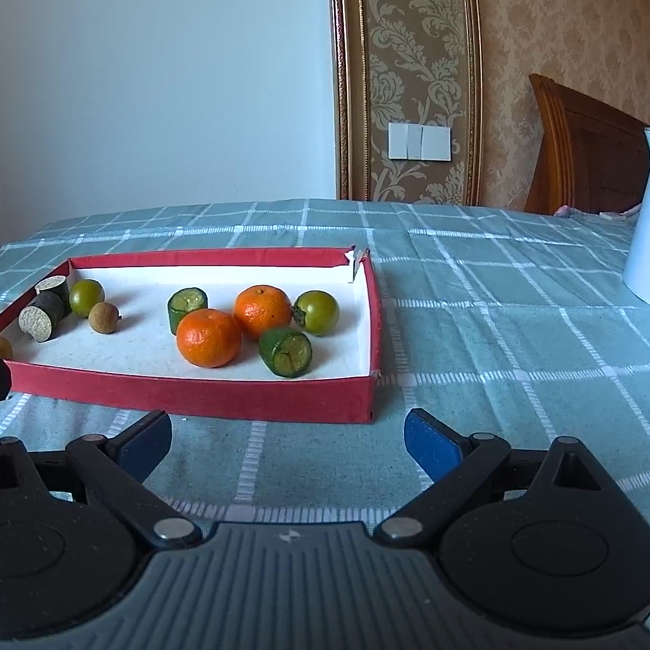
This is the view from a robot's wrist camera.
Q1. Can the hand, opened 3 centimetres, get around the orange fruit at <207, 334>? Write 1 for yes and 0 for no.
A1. 0

